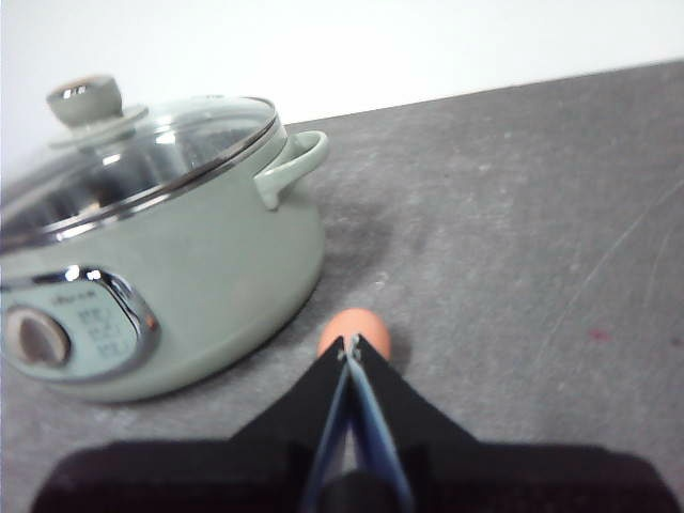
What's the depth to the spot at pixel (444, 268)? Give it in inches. Its depth is about 14.7 inches.
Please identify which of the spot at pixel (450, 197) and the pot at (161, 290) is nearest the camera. The pot at (161, 290), I think.
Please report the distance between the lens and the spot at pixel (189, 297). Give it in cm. It's about 28.6 centimeters away.
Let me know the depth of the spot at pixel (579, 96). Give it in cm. Its depth is about 60.1 centimeters.
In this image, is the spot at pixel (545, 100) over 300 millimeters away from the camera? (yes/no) Yes
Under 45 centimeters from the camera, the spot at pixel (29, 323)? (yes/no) Yes
